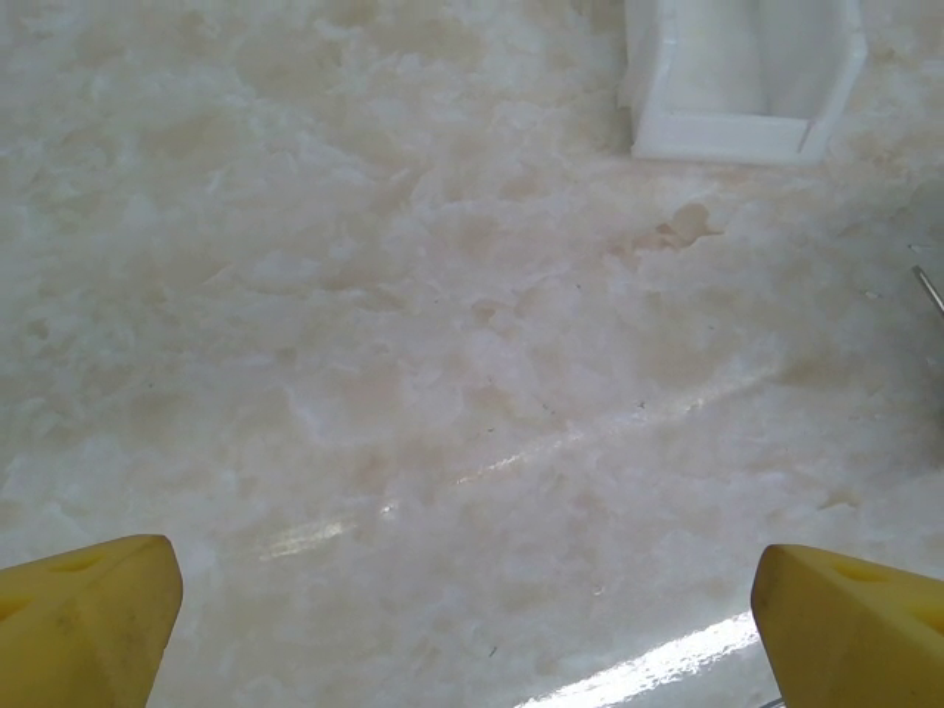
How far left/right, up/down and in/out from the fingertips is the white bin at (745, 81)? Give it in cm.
To land the fingertips on the white bin, translate the gripper 19.9 centimetres right, 7.0 centimetres up and 38.8 centimetres forward.
